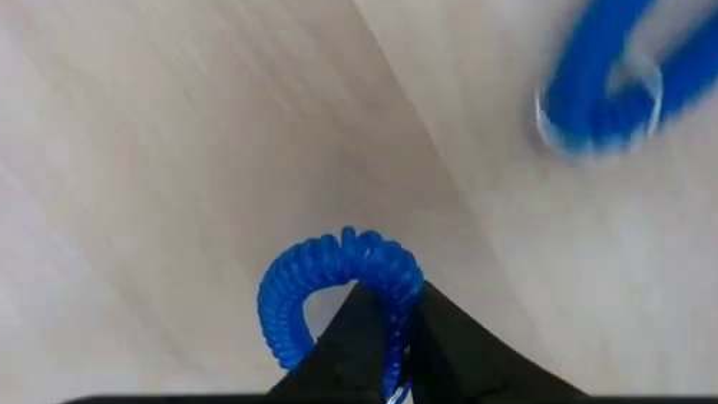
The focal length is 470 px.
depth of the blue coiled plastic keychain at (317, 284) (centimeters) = 9.5
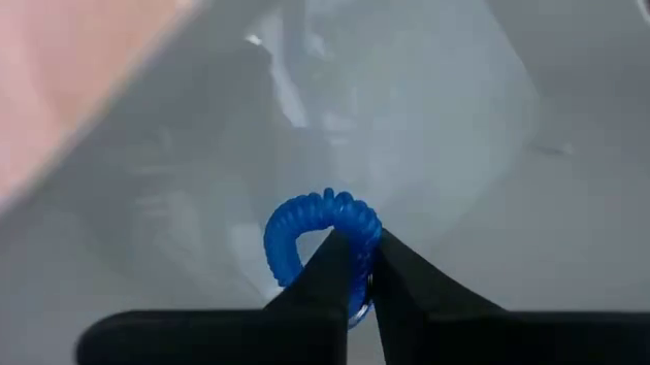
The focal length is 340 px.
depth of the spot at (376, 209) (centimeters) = 14.5
